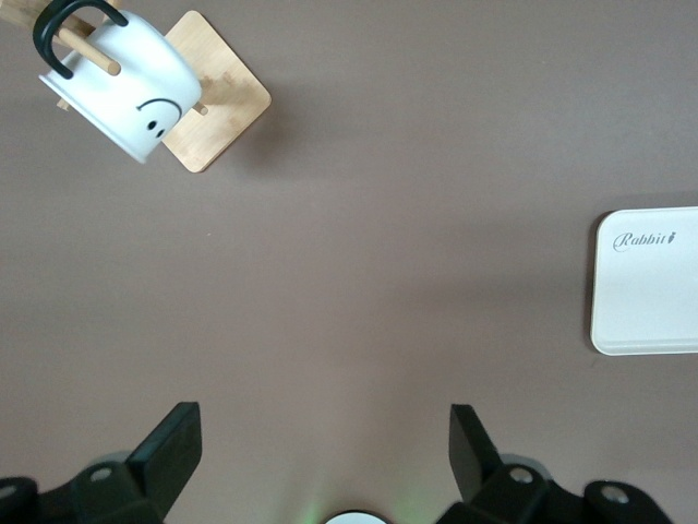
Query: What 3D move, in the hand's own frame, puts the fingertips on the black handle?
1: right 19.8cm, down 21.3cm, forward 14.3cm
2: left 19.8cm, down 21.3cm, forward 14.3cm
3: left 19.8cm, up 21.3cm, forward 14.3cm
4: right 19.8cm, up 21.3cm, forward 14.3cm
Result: 3
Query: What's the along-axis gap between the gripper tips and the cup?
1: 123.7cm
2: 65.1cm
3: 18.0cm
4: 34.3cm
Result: 3
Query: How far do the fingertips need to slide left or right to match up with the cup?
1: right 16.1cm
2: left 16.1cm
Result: 2
